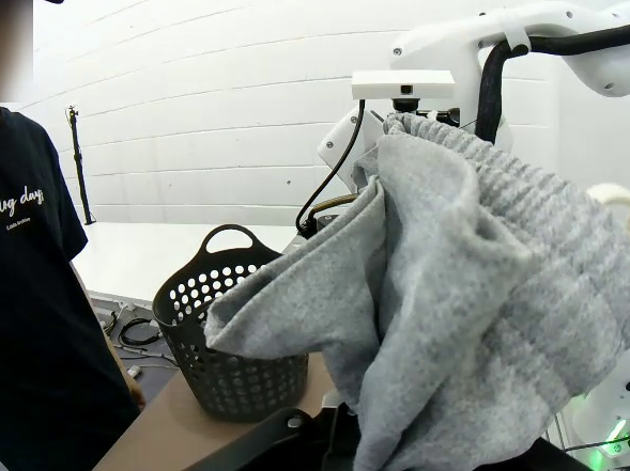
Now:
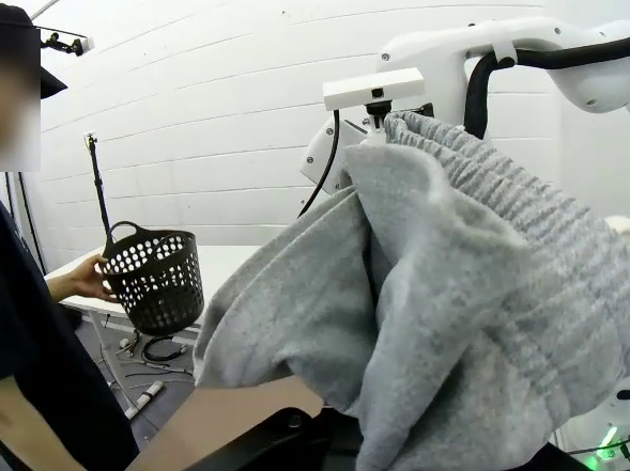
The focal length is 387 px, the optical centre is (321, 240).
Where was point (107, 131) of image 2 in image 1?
[88, 107]
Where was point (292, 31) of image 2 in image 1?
[285, 6]
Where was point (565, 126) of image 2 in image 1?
[562, 115]
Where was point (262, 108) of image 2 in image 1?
[251, 84]
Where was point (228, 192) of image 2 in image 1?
[212, 171]
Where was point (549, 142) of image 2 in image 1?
[545, 130]
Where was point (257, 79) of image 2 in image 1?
[246, 54]
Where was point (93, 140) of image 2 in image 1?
[74, 113]
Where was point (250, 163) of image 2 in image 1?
[236, 141]
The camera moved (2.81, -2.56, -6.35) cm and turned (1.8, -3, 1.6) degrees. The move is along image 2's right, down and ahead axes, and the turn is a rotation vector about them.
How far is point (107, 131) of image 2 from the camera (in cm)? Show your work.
Match in image 1: (88, 107)
Lens distortion: too large to triangulate
Depth ~ 205.2 cm
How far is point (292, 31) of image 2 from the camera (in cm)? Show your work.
Match in image 1: (285, 6)
Lens distortion: too large to triangulate
Depth ~ 160.2 cm
